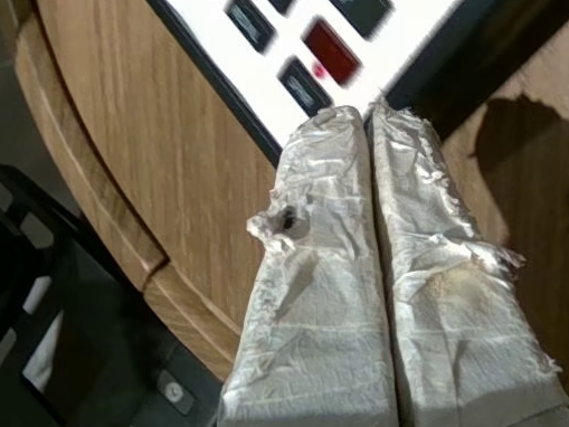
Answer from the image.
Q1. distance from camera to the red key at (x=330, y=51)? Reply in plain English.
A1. The estimated depth of the red key at (x=330, y=51) from the camera is 6.1 inches.

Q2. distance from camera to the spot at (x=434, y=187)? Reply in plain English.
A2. The estimated depth of the spot at (x=434, y=187) from the camera is 4.0 inches.

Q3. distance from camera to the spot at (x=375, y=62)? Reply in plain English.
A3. The estimated depth of the spot at (x=375, y=62) from the camera is 5.8 inches.

